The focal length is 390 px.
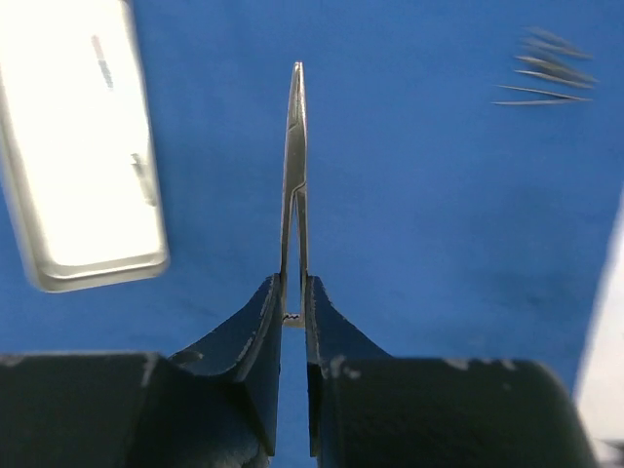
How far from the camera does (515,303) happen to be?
0.460m

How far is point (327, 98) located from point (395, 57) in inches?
3.02

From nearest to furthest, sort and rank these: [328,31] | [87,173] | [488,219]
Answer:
[87,173] < [328,31] < [488,219]

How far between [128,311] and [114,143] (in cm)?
13.3

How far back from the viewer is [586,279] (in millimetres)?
494

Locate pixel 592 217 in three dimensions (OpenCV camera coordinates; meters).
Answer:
(0.353, -0.026, 0.473)

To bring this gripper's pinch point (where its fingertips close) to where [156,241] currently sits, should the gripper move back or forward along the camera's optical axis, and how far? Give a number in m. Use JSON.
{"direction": "forward", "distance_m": 0.155}

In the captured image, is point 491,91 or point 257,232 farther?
point 491,91

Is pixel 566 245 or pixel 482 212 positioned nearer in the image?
pixel 482 212

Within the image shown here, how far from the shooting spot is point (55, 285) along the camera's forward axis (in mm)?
282

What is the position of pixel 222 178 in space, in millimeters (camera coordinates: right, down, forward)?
(-71, -48, 313)

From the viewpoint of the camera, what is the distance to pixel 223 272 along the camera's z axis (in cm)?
33.1

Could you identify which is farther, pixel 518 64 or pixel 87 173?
pixel 518 64

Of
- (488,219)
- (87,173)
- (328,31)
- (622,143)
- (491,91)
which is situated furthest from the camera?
(622,143)

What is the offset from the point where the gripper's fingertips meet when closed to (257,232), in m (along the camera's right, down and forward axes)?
(-0.040, -0.022, 0.184)

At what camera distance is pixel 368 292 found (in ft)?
1.265

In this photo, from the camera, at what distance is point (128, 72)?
273 millimetres

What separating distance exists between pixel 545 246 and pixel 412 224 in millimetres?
194

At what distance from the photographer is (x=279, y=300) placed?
4.45 inches

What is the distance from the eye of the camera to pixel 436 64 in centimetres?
35.8

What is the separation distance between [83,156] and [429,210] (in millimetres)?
310

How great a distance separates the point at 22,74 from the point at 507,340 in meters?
0.540

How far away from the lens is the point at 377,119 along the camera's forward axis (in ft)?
1.144

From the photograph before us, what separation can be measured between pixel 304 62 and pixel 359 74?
5.1 centimetres

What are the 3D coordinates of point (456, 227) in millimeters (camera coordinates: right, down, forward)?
(156, -11, 406)

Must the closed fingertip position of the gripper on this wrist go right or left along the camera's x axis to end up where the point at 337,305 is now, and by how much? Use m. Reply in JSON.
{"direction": "right", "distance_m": 0.032}

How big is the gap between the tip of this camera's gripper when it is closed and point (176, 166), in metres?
0.194
